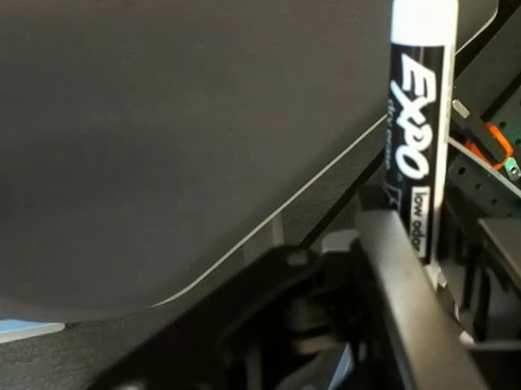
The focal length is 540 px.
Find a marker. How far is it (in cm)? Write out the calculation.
Location: (427, 1)
Edge pixels: (390, 69), (452, 73)
Span in pixels = sqrt((452 - 390)**2 + (73 - 69)**2) = 62 px
True span ~ 1.5 cm
Distance = focal length * true span / span in pixels = 540 * 1.5 / 62 = 13.1 cm
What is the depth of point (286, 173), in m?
0.411
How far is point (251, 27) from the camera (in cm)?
36.8
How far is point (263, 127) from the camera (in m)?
0.394
